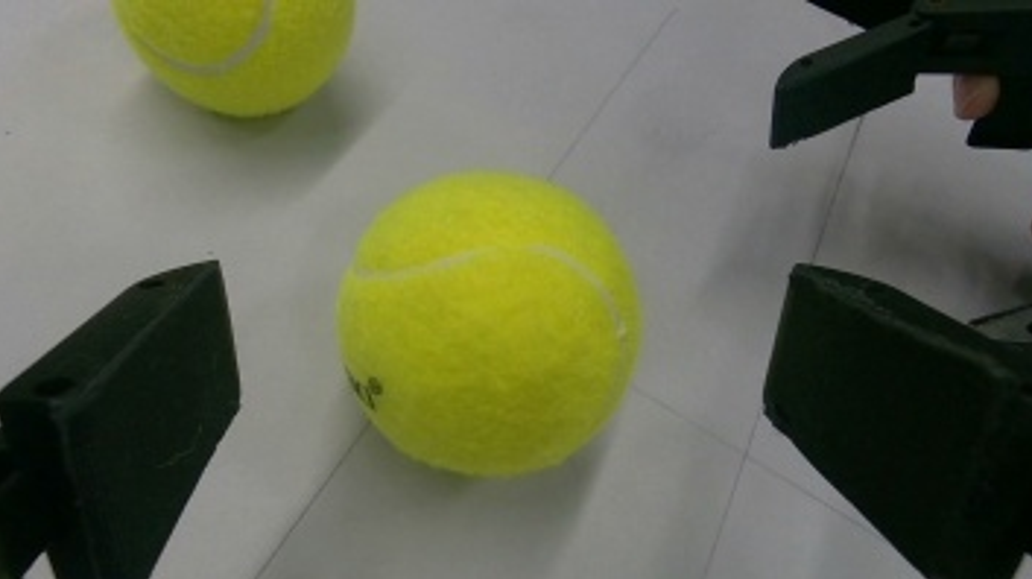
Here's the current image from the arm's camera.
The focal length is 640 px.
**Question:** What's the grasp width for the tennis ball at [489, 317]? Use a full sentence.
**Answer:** The width of the tennis ball at [489, 317] is 6 centimetres.

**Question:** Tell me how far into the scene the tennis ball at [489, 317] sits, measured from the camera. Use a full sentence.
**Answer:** The tennis ball at [489, 317] is at a depth of 11 centimetres.

